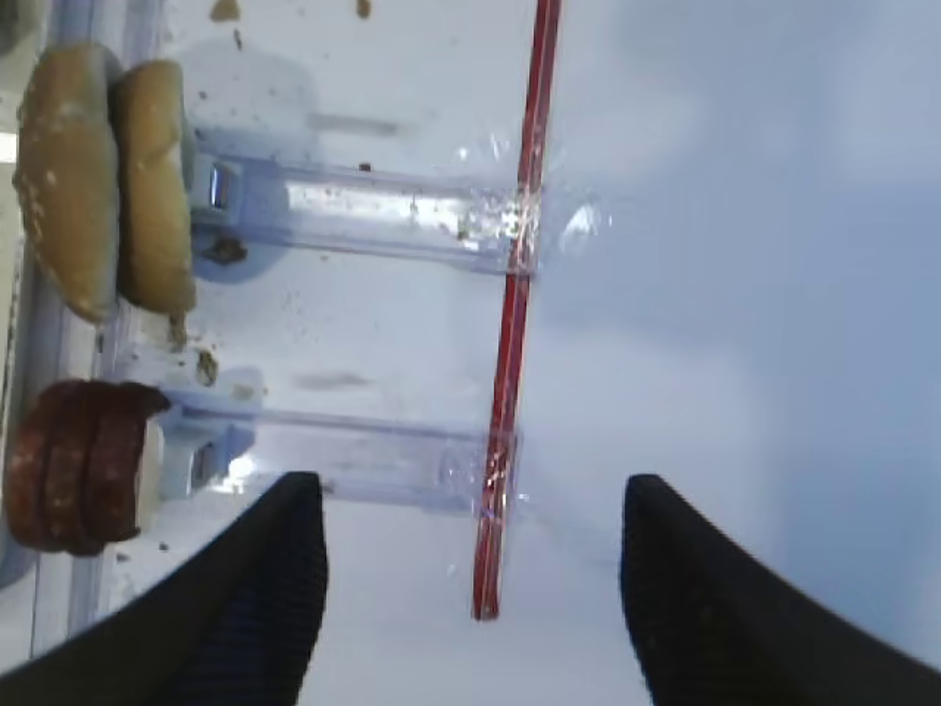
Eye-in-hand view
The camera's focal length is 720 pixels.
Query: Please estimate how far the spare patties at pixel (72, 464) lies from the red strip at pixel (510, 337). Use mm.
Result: 170 mm
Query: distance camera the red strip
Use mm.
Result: Close to 311 mm.
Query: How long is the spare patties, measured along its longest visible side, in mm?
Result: Looks like 60 mm.
